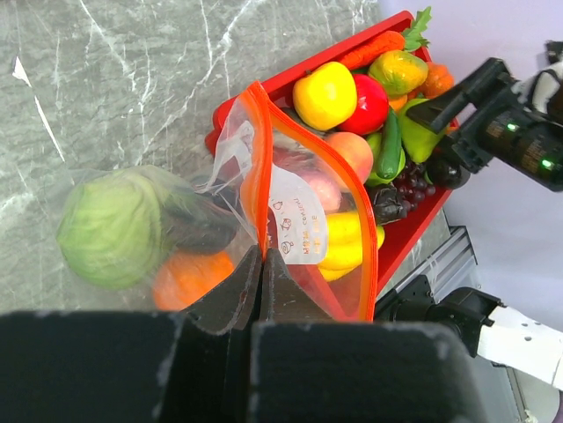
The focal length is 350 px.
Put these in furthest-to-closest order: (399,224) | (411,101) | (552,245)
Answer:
(552,245) > (399,224) > (411,101)

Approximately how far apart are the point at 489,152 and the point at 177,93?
0.371 m

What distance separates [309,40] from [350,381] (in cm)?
57.4

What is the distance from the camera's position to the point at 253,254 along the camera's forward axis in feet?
0.432

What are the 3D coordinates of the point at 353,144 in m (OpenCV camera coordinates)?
(0.095, -0.089, 0.447)

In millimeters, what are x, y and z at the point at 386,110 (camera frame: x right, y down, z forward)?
(146, -141, 470)

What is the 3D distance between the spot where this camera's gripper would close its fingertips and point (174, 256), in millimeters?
157

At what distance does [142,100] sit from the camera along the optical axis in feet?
1.214

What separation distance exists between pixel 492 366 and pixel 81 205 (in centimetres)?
85.6

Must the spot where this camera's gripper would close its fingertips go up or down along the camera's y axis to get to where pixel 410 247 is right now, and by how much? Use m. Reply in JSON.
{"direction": "down", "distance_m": 0.030}

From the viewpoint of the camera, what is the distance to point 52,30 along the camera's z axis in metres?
0.327

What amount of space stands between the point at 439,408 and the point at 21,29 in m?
0.422

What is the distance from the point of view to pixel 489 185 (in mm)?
663

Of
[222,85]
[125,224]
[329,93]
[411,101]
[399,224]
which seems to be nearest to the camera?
[125,224]

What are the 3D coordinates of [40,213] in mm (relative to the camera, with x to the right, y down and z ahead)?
(-216, 0, 307)

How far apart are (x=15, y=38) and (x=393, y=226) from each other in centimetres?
50.7

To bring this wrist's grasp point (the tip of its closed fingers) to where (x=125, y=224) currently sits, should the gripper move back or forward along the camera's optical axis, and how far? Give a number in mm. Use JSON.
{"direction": "forward", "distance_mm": 111}

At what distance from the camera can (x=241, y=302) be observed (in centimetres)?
8.7

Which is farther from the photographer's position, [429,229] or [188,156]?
[429,229]

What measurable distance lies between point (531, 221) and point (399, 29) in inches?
16.66

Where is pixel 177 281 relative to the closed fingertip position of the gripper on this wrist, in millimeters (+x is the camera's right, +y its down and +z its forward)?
(-78, 37, 131)

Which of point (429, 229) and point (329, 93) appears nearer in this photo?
point (329, 93)

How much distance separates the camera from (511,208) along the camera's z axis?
2.129ft

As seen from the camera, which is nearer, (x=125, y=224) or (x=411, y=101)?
(x=125, y=224)

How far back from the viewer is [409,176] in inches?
21.08

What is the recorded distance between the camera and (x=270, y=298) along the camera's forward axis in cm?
9.0

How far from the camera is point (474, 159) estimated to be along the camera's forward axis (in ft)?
1.409
